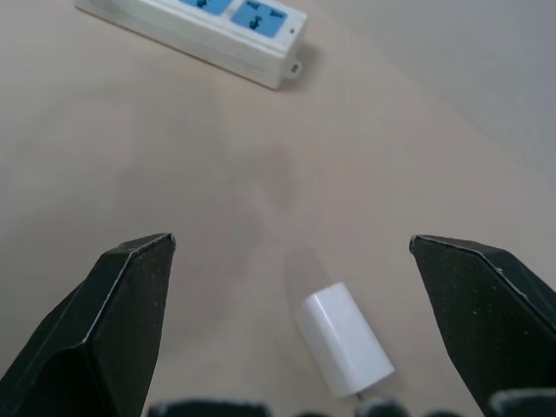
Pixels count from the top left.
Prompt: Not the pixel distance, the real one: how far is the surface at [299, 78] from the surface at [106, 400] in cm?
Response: Around 26.6 cm.

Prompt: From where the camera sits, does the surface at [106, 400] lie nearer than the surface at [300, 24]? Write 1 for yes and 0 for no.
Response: 1

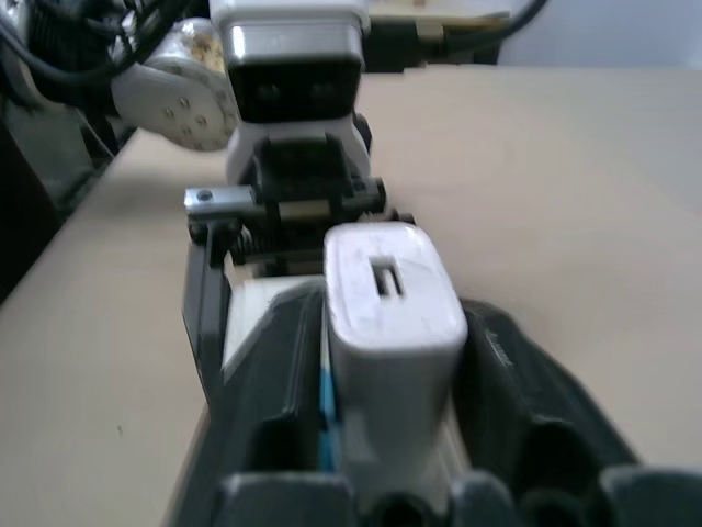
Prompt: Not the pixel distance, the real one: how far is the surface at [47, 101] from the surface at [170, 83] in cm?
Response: Around 7.7 cm.

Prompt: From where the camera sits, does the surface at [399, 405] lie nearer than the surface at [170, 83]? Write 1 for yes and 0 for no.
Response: 1

